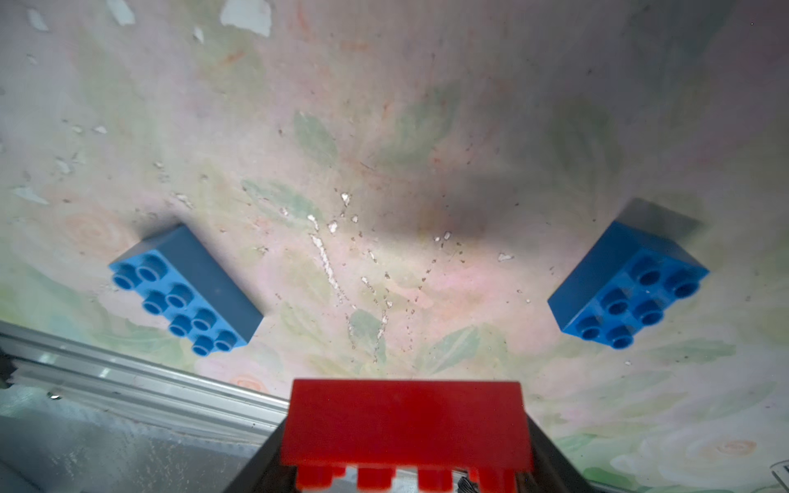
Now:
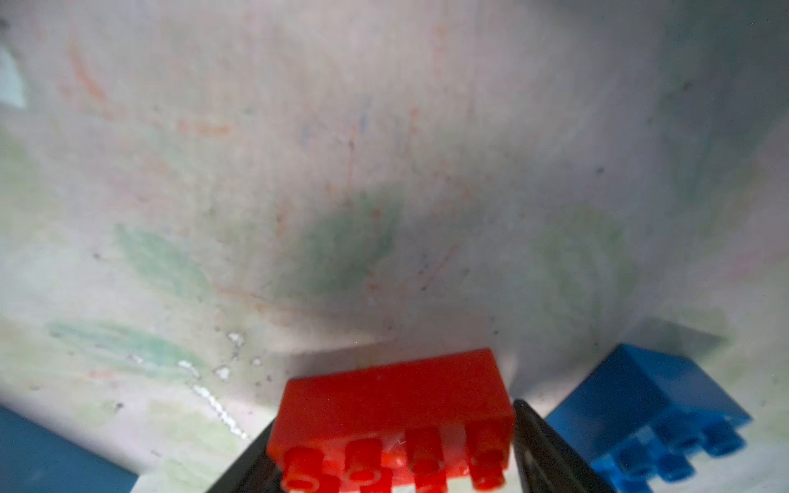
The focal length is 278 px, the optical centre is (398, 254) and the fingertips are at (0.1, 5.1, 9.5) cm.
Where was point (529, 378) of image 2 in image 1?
[541, 249]
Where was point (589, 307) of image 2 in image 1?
[587, 185]
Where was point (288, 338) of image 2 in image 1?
[377, 200]
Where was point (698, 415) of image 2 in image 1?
[663, 261]
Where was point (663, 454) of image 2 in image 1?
[634, 293]
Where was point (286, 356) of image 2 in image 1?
[374, 216]
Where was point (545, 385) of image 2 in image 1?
[554, 259]
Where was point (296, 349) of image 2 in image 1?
[381, 210]
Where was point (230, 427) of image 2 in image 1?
[328, 277]
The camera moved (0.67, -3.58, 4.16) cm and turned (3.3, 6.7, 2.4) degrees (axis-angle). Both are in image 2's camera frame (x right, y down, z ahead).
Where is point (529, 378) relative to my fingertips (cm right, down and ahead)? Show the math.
In image 1: (541, 249)
Lens distortion: small
Corrected for the turn = (541, 249) rotated by (-3.3, -6.7, -2.4) degrees = (502, 260)
Parallax in y = 260 - 378 = -118 px
Pixels from centre = 260 - 254 = 6 px
Depth = (focal length * move down - pixels from centre * move ahead) / parallax = (278 * (-3.58) - 6 * 4.16) / (-118) = (-995.24 - 24.96) / (-118) = -1020.2 / (-118) = 8.6 cm
Right of the camera: about 4.1 cm
Down from the camera: about 3.6 cm
From the fingertips = (right, down, depth) - fingertips = (4.1, 3.6, 8.6) - (0.1, 5.1, 9.5) = (4.0, -1.5, -0.9) cm
Is that point where the fingertips would close? maybe
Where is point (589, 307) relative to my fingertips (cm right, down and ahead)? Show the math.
In image 1: (587, 185)
Lens distortion: small, but non-square pixels can throw off triangulation
Depth by eye: about 7.8 cm
Right of the camera = (x - centre x) * depth / focal length = (589 - 398) * 7.8 / 278 = 5.4 cm
Down from the camera = (y - centre y) * depth / focal length = (307 - 254) * 7.8 / 278 = 1.5 cm
From the fingertips = (right, down, depth) - fingertips = (5.4, 1.5, 7.8) - (0.1, 5.1, 9.5) = (5.3, -3.6, -1.7) cm
Is that point where the fingertips would close? no
